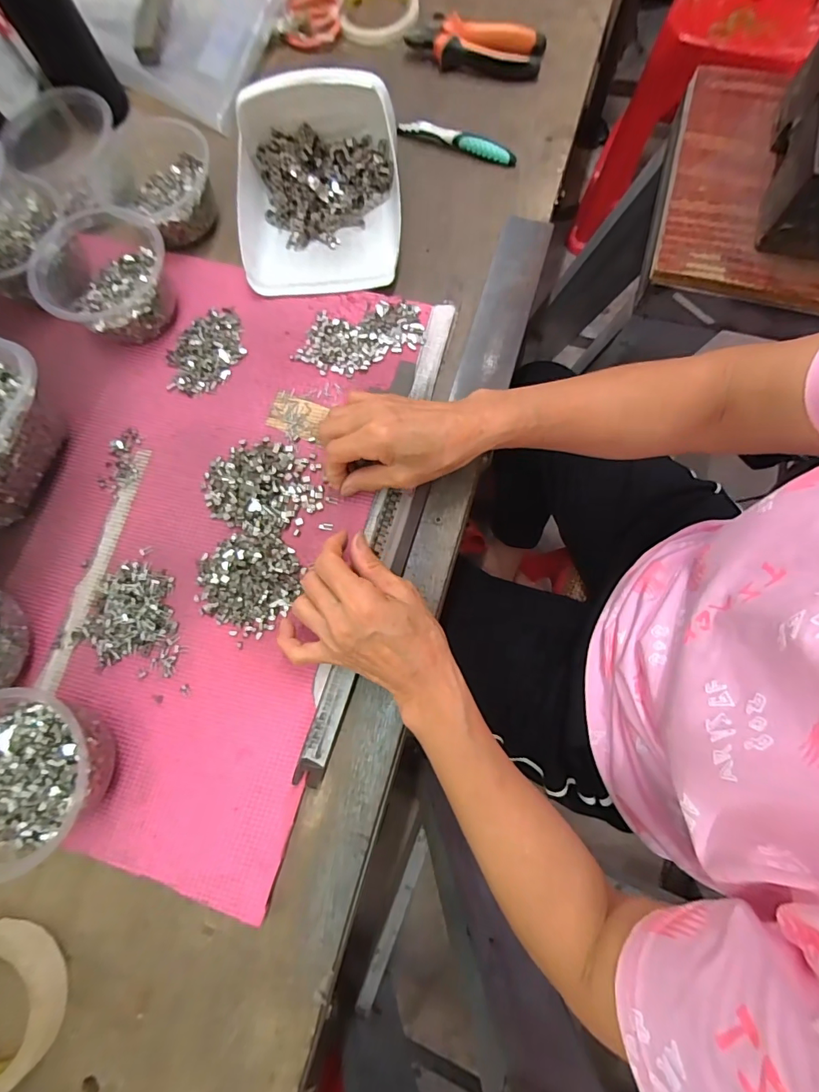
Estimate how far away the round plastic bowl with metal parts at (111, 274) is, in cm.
42.1
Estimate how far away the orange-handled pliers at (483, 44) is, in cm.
50.0
